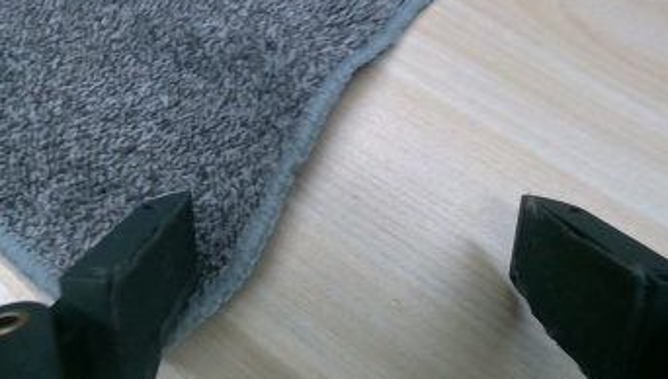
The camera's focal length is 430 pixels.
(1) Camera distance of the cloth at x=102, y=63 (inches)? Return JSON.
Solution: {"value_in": 4.6}
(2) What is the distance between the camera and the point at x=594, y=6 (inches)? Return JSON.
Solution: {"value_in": 5.9}
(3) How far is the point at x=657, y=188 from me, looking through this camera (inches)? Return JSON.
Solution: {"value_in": 4.8}
